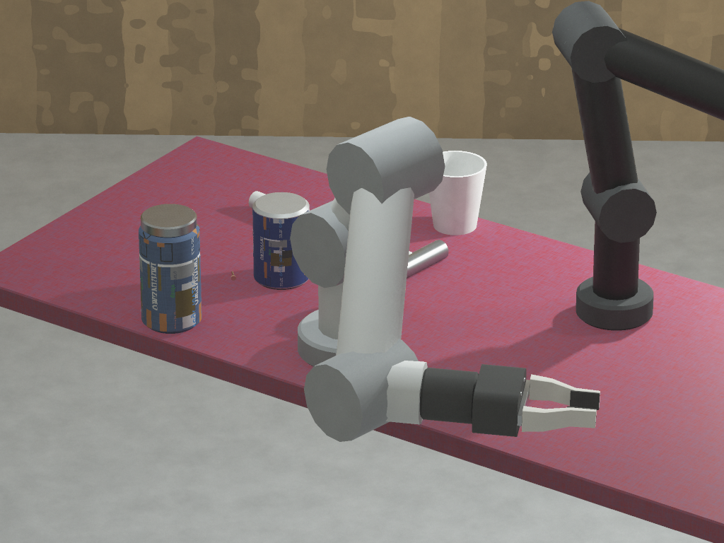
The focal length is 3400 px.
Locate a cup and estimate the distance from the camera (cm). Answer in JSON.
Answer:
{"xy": [458, 193], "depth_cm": 454.8}

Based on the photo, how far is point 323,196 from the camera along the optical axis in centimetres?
469.4

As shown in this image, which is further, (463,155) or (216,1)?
(216,1)

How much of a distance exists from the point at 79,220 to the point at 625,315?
0.789 metres

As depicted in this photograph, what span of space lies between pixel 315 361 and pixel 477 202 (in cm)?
44.4

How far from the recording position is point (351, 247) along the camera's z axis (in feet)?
13.361

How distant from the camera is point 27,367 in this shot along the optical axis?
6.038 meters

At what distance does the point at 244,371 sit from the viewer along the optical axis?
167.67 inches

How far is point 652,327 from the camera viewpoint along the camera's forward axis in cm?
435.2

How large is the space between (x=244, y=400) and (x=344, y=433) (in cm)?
193.6

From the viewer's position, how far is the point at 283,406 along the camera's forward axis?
19.397 ft

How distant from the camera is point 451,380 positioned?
3996 mm

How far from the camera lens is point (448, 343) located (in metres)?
4.313

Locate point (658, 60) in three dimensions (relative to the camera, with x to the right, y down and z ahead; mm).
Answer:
(362, -257, 4148)

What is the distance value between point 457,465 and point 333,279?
1.590m

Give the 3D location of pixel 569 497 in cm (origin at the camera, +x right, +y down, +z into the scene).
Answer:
(34.4, 37.4, 563.7)

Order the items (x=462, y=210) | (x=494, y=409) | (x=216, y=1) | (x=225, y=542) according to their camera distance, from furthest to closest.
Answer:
(x=216, y=1), (x=225, y=542), (x=462, y=210), (x=494, y=409)

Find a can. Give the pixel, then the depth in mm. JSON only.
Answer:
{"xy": [276, 240], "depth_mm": 4407}

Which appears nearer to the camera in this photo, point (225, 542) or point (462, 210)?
point (462, 210)
